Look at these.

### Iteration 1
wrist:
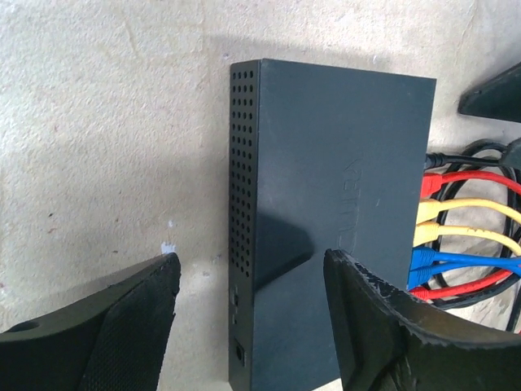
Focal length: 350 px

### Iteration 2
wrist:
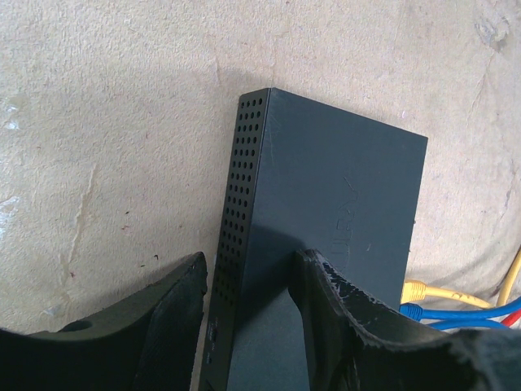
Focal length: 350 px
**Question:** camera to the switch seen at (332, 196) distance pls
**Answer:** roughly 0.152 m

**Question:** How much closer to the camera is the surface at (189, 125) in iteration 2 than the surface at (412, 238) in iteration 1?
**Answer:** 0.043 m

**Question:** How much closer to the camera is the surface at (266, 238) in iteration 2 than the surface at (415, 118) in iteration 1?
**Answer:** 0.029 m

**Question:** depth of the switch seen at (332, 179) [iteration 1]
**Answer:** roughly 0.150 m

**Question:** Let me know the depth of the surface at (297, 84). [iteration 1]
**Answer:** roughly 0.132 m

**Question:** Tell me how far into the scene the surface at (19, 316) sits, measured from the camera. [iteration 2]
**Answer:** roughly 0.121 m

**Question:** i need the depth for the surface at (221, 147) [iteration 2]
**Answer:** roughly 0.150 m

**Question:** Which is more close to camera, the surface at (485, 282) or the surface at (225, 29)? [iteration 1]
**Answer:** the surface at (225, 29)

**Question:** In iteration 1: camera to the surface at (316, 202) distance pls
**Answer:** roughly 0.149 m

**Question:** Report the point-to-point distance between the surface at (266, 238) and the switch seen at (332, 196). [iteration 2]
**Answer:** roughly 0.036 m

